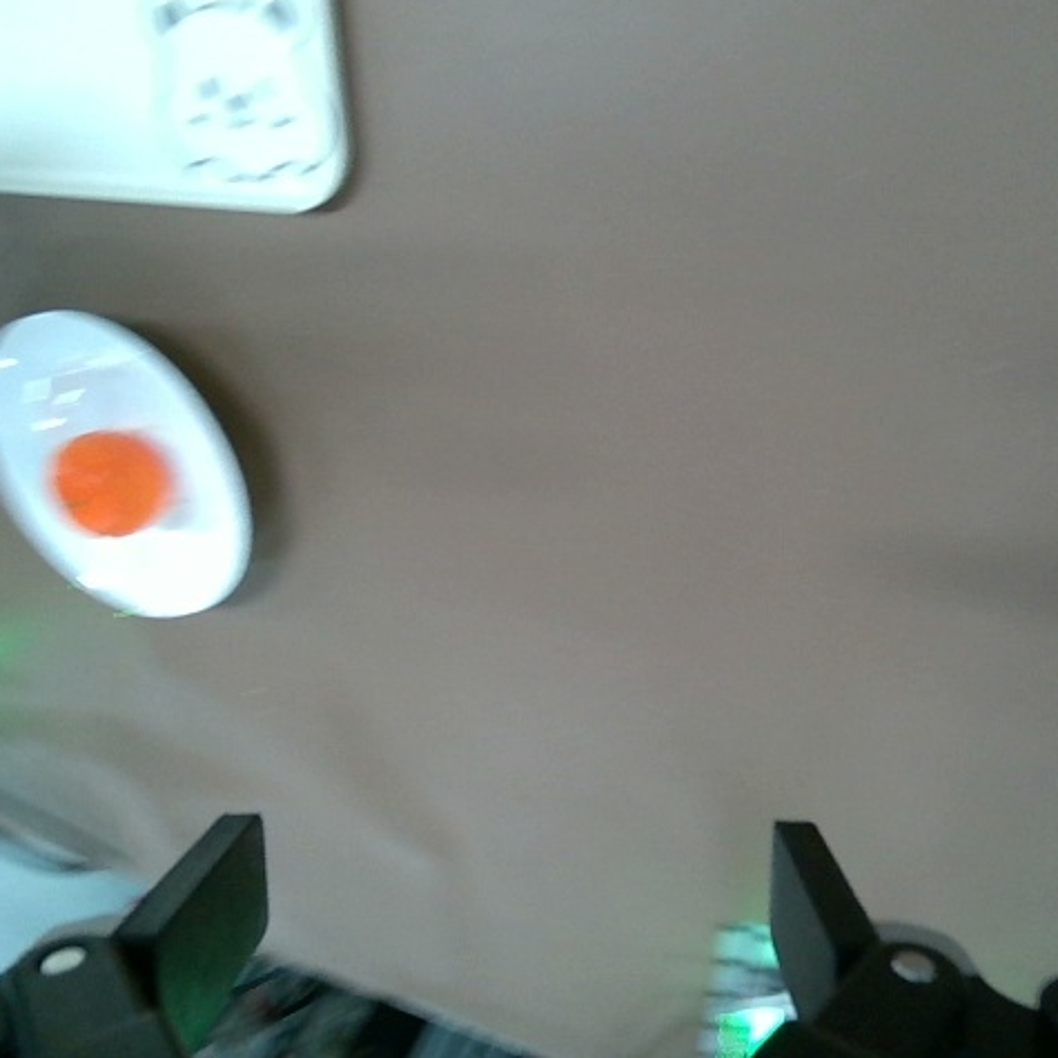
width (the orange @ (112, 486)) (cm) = 8.6
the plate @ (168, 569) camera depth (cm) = 63.1
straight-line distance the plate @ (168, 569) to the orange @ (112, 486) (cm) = 8.3
